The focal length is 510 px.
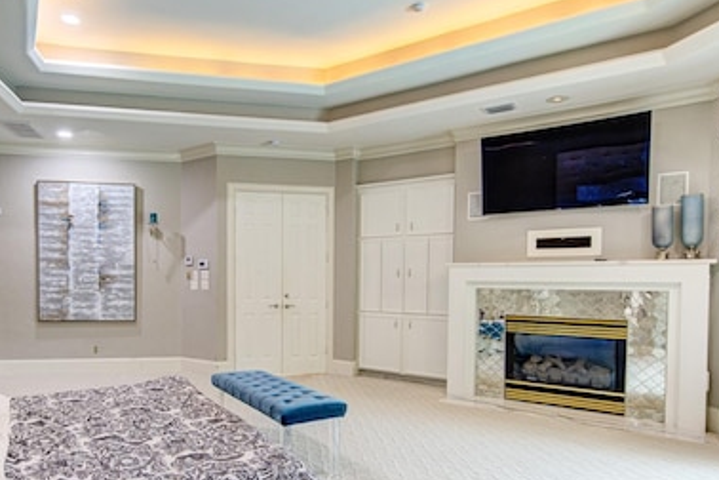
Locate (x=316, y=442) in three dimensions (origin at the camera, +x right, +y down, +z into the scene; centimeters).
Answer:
(-31, 141, 343)

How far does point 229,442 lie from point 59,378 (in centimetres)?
383

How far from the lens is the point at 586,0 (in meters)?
4.14

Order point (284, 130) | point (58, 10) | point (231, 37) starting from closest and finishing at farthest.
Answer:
point (58, 10)
point (231, 37)
point (284, 130)

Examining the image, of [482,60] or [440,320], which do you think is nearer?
[482,60]

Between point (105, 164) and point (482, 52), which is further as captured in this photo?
point (105, 164)

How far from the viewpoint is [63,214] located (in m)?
5.26

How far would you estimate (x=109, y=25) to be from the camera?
12.9 ft

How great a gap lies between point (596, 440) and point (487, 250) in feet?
6.35

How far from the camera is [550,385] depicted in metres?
4.73

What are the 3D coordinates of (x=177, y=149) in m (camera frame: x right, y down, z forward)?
(-2.11, -1.02, 5.68)

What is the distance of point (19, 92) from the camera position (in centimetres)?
417

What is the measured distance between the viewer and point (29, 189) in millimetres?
5183

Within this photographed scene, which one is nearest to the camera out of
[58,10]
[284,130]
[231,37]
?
[58,10]

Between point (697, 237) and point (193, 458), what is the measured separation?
4.05m

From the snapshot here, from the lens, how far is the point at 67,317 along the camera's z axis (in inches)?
205

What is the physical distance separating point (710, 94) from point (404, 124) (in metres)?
2.29

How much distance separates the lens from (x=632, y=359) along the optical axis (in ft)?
14.4

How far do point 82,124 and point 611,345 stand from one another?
5.04 m

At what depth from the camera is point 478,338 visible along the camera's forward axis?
5.00 m

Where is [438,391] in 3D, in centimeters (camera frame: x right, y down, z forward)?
(76, 157, 533)

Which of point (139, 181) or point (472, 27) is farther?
point (139, 181)

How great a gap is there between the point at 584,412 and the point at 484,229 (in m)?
1.84
